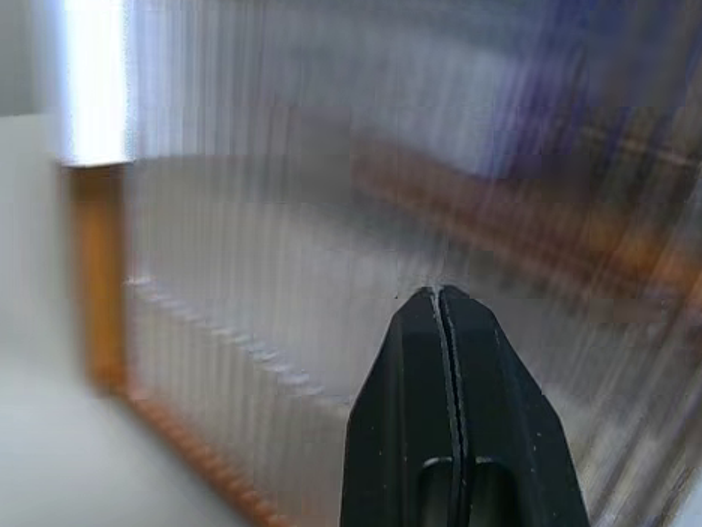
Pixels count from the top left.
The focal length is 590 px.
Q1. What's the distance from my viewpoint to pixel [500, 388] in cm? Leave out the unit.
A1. 7.6

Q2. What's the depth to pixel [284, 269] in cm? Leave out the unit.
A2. 18.1

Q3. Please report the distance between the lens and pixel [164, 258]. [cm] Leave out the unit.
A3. 21.7

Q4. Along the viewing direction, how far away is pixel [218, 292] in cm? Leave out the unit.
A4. 20.2

